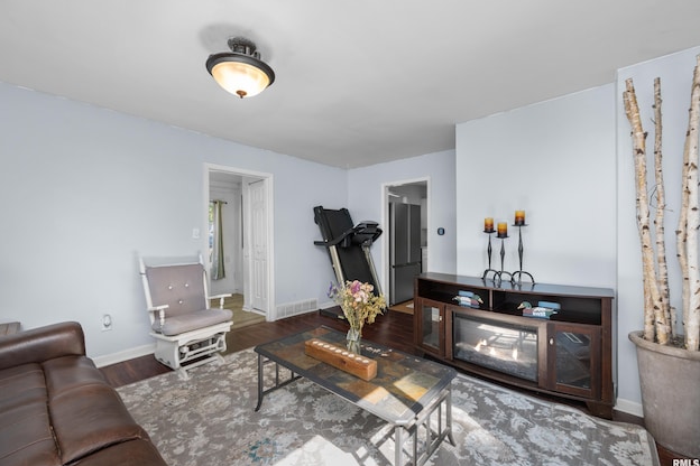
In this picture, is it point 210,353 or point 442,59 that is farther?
point 210,353

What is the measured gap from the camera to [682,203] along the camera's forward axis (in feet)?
5.78

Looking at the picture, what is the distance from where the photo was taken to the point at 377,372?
67.0 inches

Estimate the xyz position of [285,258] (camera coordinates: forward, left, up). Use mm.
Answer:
(4477, 1008, -395)

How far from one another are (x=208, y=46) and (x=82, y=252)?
228cm

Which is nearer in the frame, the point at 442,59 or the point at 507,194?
the point at 442,59

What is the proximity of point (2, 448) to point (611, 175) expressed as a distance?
376cm

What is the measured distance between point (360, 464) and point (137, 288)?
2.81m

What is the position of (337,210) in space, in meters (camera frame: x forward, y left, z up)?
(5.19, 0.23, 0.42)

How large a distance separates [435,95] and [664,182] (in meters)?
1.77

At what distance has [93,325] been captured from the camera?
275 cm

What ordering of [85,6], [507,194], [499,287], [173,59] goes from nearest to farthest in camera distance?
[85,6], [173,59], [499,287], [507,194]

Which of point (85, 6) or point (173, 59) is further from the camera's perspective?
point (173, 59)

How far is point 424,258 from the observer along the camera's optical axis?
5.99m

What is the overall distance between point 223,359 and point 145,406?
2.65 ft

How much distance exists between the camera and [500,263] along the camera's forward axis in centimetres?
284

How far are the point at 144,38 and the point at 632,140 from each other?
133 inches

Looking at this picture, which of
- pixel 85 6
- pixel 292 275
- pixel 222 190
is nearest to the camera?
pixel 85 6

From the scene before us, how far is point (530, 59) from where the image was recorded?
6.68 feet

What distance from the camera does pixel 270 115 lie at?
299 cm

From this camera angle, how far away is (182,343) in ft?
8.46

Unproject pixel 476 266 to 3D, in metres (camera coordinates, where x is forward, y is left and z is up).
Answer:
(3.01, -1.32, -0.35)

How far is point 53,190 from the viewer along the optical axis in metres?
2.56
